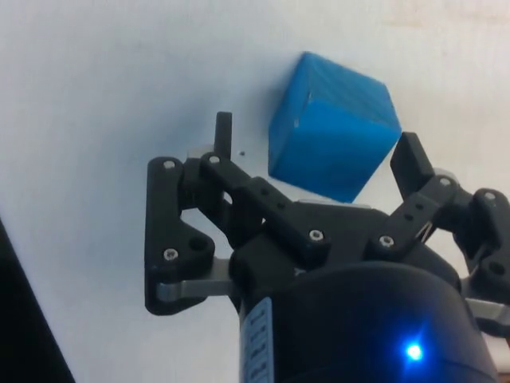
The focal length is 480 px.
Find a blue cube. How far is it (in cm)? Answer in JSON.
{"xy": [334, 128], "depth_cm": 22.5}
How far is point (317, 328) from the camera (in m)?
0.11
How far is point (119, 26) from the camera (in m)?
0.25
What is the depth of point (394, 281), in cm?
11.5
